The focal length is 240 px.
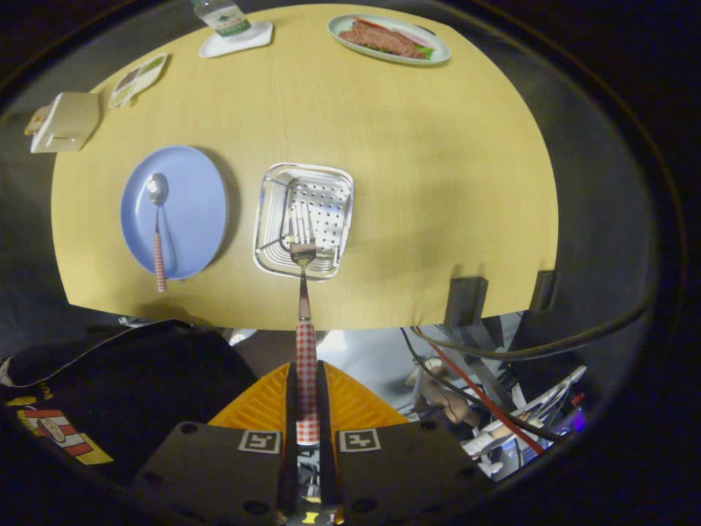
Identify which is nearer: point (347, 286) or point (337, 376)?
point (337, 376)

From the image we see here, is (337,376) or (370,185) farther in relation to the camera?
(370,185)

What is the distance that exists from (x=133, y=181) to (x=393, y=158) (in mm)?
372

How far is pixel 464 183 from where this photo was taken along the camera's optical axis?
0.960 ft

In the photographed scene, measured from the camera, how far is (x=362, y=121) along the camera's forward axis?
0.254m

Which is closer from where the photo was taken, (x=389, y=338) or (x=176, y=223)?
(x=176, y=223)

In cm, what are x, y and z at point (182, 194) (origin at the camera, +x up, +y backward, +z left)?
(11.3, -25.8, 22.4)

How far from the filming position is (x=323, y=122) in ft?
0.821

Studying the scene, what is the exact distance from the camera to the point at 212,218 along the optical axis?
0.886 feet

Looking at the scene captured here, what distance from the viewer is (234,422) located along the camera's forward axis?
0.216 ft

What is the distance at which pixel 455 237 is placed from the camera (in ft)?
1.025

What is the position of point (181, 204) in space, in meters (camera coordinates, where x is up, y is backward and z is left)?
(0.098, -0.262, 0.228)

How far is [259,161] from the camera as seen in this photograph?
0.259 metres

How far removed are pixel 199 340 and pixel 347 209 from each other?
316mm

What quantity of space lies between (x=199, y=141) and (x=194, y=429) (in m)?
0.359

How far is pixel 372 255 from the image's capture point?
30.8 centimetres

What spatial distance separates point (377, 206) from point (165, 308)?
0.382 meters
